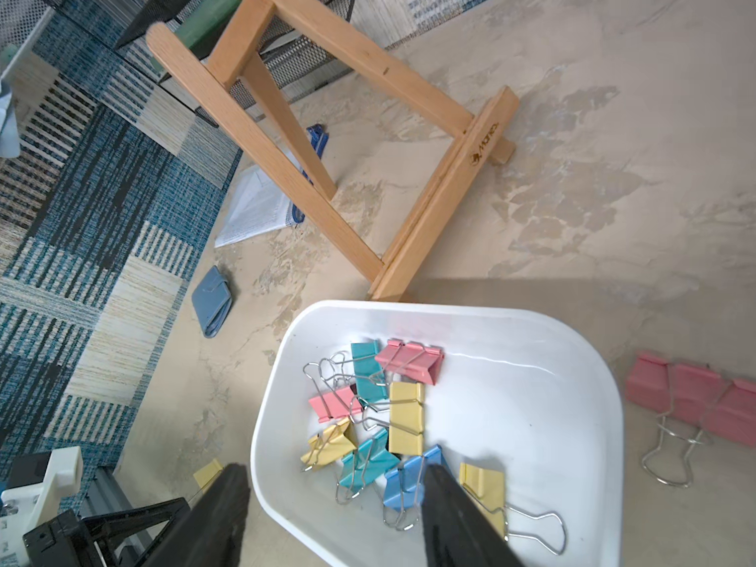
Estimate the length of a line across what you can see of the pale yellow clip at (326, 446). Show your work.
Actual size: about 5.4 cm
Edges: (302, 461), (353, 430)
Apparent size = sqrt((353 - 302)^2 + (461 - 430)^2) = 60 px
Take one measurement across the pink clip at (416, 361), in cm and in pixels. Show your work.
Actual size: about 5.2 cm
Edges: (381, 351), (440, 368)
Apparent size = sqrt((440 - 381)^2 + (368 - 351)^2) = 61 px
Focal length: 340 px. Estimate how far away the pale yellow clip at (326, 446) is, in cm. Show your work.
Depth = focal length * actual size / apparent size = 340 * 5.4 / 60 = 30.6 cm
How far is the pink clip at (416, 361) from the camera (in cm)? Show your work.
Depth = focal length * actual size / apparent size = 340 * 5.2 / 61 = 29.0 cm
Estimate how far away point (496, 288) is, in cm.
27.3
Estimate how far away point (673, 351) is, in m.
0.19
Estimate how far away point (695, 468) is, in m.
0.17
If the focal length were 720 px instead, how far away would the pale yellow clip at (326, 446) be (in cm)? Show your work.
Depth = focal length * actual size / apparent size = 720 * 5.4 / 60 = 64.8 cm
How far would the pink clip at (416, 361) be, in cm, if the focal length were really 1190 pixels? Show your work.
Depth = focal length * actual size / apparent size = 1190 * 5.2 / 61 = 101.4 cm
